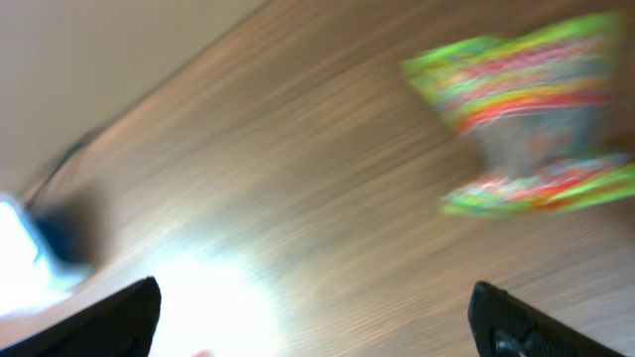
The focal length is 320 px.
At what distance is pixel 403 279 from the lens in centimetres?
31.6

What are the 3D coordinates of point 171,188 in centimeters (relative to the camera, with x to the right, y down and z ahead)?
(-18.2, 1.5, 40.7)

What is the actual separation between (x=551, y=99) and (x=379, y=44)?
6.81 inches

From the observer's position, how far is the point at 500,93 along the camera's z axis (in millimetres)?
307

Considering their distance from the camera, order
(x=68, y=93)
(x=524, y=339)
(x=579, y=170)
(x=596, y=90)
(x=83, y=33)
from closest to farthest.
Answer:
(x=524, y=339) → (x=579, y=170) → (x=596, y=90) → (x=83, y=33) → (x=68, y=93)

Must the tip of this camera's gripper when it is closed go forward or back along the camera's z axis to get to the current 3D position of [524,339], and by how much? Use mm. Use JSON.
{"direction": "back", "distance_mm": 24}

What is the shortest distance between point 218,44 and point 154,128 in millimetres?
139

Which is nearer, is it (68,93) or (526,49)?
(526,49)

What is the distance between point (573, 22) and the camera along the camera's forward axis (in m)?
0.295

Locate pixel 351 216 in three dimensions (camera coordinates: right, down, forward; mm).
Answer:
(39, 41, 337)

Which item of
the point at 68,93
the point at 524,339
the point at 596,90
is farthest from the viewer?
the point at 68,93

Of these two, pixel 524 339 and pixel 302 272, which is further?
pixel 302 272

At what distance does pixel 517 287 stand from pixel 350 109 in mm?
233

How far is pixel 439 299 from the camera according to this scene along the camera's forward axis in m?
0.305

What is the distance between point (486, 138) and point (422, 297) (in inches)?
6.50

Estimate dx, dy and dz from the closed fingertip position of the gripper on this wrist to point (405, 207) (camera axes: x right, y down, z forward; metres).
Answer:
(0.091, -0.004, 0.228)

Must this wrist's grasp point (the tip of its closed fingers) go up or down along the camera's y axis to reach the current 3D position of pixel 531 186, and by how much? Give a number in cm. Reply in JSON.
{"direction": "up", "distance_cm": 2.7}

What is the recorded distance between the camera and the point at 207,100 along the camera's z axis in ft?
1.320

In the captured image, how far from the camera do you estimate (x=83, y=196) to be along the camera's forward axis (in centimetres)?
44.9

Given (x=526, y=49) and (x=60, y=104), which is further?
(x=60, y=104)

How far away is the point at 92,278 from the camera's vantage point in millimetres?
431

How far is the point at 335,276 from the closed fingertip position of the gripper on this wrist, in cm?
25.2

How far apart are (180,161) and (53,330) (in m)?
0.368

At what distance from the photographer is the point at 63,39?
12.04 inches

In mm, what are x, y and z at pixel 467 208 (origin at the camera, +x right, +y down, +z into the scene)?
(134, 28, 281)

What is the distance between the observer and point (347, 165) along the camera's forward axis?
34.4 centimetres

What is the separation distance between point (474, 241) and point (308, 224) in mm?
166
